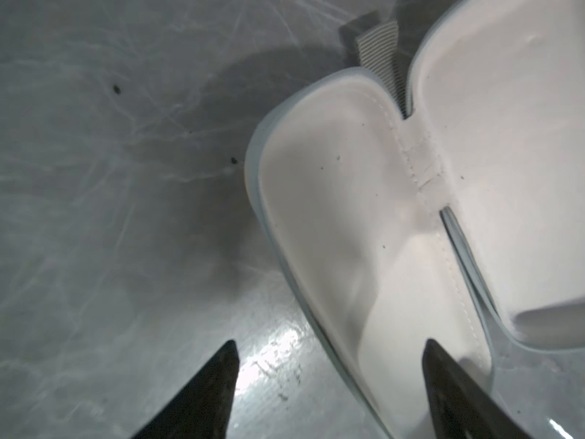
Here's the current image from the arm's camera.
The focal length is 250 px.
Query: How far does the camera sit from the white case at (341, 212)?
Result: 11.6 centimetres
Query: what depth is the surface at (342, 88) at
Result: 9.8 centimetres
Query: The surface at (577, 200) from the white case at (341, 212), distance?
Result: 11.6 centimetres
